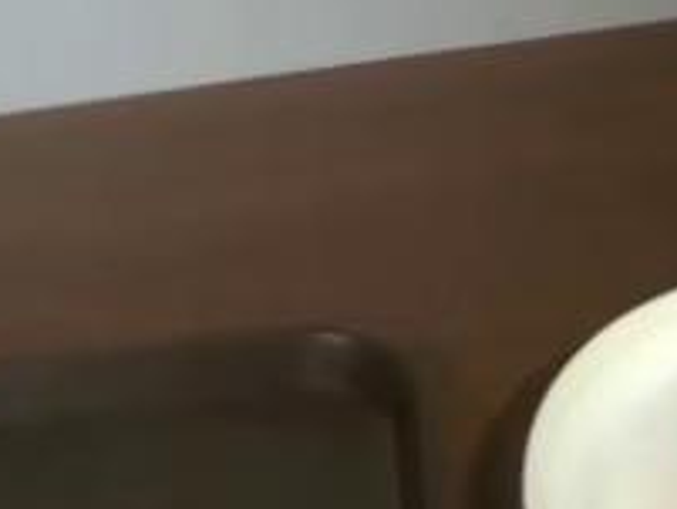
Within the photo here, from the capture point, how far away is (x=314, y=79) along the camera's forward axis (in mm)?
617

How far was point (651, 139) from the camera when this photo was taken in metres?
0.51

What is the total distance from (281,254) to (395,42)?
0.21 meters

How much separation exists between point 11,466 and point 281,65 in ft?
1.06

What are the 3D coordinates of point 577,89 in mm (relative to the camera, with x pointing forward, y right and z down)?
(562, 125, -86)

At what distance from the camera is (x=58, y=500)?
0.36m

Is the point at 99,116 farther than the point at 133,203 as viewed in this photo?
Yes

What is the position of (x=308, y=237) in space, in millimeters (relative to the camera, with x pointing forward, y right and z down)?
(477, -13, -8)

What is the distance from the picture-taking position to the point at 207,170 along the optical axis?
21.36 inches

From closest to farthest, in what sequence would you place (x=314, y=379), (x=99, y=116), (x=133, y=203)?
(x=314, y=379)
(x=133, y=203)
(x=99, y=116)

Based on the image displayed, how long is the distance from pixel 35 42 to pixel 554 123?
29.9 cm

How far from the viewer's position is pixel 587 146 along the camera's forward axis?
0.51 m

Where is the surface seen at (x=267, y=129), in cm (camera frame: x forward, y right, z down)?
(57.4, -3.7, -6.6)

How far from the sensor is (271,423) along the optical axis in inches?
14.93

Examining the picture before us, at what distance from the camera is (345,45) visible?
630 mm

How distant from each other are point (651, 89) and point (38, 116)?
341mm

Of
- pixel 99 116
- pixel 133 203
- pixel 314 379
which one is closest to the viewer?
pixel 314 379

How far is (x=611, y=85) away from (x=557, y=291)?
18.5 cm

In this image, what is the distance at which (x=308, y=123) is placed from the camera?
571 mm

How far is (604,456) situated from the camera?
12.47 inches

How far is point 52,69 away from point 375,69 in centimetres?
18.7
